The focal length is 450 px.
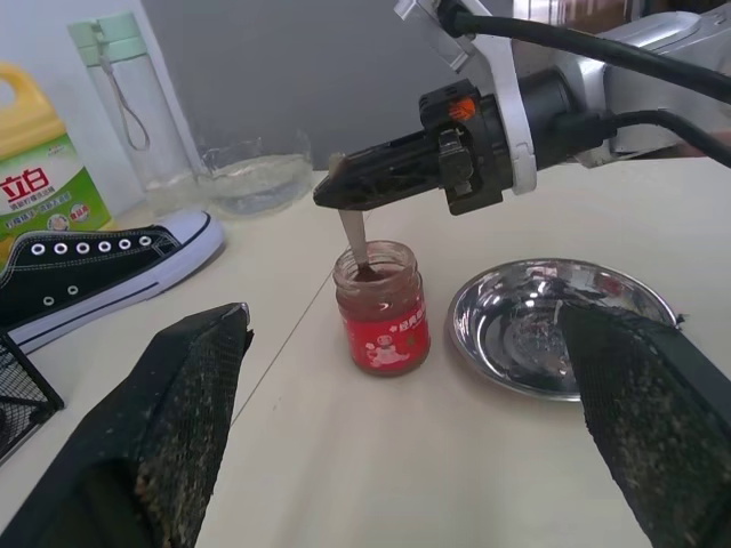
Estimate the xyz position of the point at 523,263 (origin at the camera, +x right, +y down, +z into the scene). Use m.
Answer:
(0.115, -0.011, 0.329)

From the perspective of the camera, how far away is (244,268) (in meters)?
0.46

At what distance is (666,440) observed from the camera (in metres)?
0.07

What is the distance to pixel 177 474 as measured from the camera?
0.06 meters

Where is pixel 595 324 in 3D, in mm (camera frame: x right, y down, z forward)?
(43, 9, 84)

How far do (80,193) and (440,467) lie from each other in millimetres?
477

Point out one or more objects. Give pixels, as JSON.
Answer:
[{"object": "round steel dish", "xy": [560, 324]}]

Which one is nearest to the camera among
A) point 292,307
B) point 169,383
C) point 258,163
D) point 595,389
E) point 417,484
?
point 169,383

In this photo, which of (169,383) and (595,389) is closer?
(169,383)

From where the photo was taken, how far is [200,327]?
7.8 centimetres

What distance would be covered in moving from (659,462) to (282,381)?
0.28m

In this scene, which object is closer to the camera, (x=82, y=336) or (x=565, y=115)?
(x=565, y=115)

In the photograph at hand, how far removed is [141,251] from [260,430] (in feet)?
0.81

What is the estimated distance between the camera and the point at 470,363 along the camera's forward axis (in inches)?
10.81

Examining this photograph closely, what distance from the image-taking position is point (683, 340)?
69 millimetres

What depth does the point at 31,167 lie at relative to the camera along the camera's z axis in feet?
1.45

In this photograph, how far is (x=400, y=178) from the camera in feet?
0.73

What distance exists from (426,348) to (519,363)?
0.06 meters
